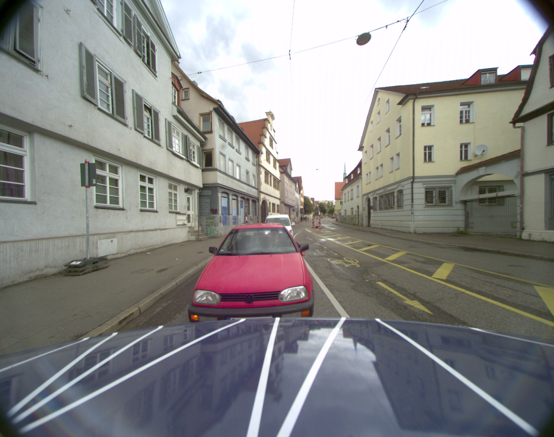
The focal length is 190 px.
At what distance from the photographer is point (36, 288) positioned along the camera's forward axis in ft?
14.6

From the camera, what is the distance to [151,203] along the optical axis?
897 centimetres

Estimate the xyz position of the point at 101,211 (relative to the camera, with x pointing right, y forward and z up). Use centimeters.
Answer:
(-583, 642, 31)

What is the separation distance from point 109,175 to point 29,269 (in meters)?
3.75

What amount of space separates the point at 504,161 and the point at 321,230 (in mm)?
14066

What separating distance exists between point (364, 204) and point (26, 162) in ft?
93.4

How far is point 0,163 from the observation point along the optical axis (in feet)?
14.2

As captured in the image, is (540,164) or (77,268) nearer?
(77,268)

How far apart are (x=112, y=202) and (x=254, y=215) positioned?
1675 cm

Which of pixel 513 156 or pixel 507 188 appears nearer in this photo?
pixel 513 156

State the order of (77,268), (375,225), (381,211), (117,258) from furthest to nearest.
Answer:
(375,225), (381,211), (117,258), (77,268)

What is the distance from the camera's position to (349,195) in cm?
3649

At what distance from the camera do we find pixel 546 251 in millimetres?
8011

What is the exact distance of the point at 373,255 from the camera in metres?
7.96

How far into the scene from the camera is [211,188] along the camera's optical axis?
557 inches

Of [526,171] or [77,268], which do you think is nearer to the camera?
[77,268]

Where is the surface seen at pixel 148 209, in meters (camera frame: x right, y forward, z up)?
(-5.87, 8.77, 0.49)

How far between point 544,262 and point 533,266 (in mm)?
999

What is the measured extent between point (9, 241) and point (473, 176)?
22.0 metres

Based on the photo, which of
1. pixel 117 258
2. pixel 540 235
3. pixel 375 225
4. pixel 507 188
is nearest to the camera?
pixel 117 258

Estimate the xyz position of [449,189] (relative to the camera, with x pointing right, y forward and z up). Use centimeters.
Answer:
(1348, 1532, 247)

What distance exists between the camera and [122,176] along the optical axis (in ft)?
23.8

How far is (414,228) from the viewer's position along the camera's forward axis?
15484mm
